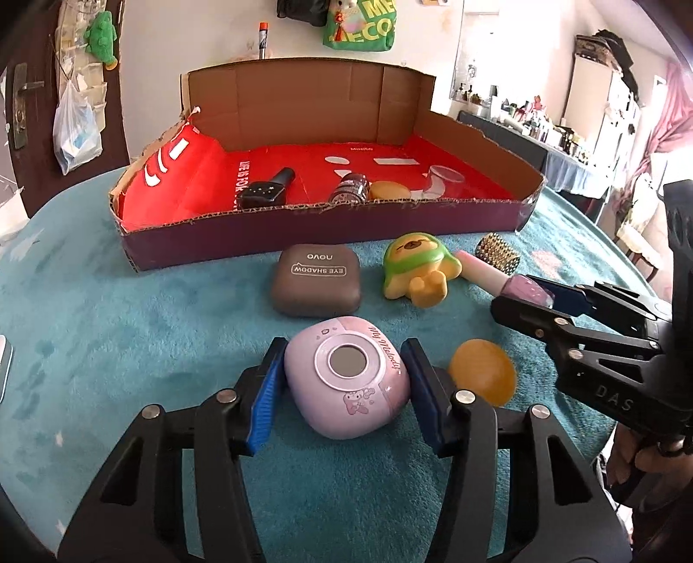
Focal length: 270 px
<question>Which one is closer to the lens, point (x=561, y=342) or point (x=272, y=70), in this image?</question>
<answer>point (x=561, y=342)</answer>
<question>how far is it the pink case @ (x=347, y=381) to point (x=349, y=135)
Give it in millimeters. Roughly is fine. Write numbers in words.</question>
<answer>three hundred seventy-nine millimetres</answer>
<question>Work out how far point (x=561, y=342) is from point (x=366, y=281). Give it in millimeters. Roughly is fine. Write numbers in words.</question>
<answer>one hundred nineteen millimetres</answer>
